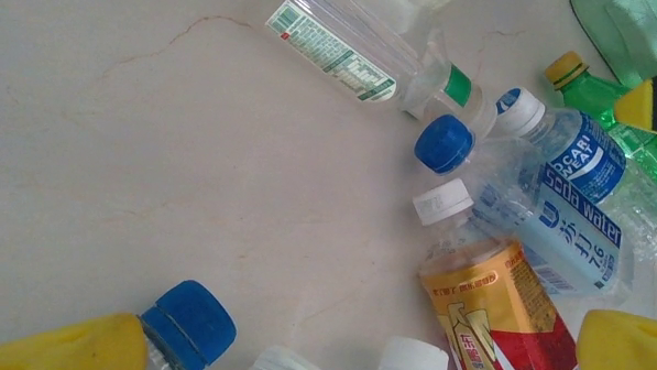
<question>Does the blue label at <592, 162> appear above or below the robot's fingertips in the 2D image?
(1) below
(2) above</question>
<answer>2</answer>
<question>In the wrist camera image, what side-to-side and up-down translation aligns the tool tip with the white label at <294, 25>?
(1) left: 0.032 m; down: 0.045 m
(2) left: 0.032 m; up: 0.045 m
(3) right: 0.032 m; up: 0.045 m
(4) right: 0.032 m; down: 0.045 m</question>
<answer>2</answer>
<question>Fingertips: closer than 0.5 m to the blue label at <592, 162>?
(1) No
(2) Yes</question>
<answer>2</answer>
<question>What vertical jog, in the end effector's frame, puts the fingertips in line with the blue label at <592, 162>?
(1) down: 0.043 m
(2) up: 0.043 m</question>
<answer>1</answer>
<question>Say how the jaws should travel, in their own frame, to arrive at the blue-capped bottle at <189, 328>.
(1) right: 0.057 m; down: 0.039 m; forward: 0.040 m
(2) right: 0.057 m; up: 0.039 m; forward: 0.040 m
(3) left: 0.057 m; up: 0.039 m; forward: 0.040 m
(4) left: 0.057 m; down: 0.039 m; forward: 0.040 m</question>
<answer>4</answer>
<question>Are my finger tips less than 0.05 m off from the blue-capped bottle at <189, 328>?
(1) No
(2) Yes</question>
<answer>1</answer>
